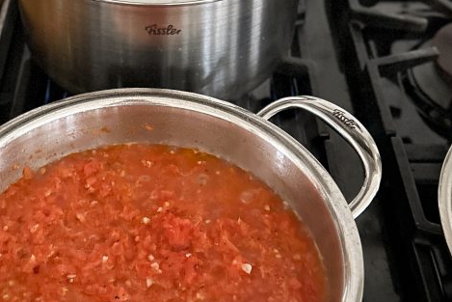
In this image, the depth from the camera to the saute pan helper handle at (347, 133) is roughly 32 in.
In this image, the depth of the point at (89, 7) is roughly 34 in.
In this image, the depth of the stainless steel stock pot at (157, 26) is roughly 34 in.
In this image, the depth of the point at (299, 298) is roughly 31 in.
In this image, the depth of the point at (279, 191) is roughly 33 in.
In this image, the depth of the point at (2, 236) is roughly 32 in.
